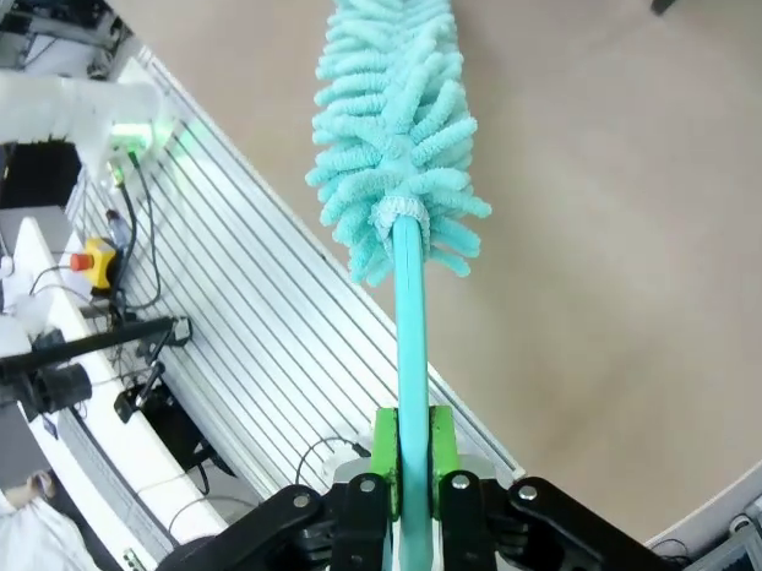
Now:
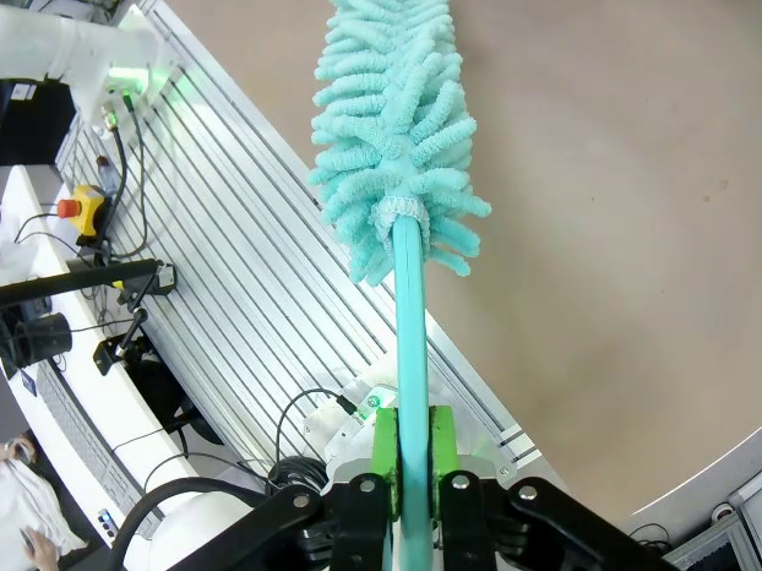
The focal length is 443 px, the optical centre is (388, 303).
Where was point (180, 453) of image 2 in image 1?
[203, 497]
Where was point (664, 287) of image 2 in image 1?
[659, 336]
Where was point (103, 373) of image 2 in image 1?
[124, 421]
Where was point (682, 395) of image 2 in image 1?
[681, 436]
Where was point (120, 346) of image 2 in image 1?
[140, 395]
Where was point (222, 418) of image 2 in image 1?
[243, 464]
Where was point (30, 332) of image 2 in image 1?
[49, 381]
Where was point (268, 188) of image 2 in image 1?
[275, 242]
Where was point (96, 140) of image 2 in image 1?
[104, 193]
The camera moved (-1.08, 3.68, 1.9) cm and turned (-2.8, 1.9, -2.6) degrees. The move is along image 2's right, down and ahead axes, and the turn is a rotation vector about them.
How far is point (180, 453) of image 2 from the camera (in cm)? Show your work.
Same point in image 1: (203, 497)
Lens distortion: too large to triangulate
Depth ~ 64.5 cm
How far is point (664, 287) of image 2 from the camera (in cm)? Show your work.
Same point in image 1: (659, 336)
Lens distortion: too large to triangulate
Depth ~ 33.1 cm
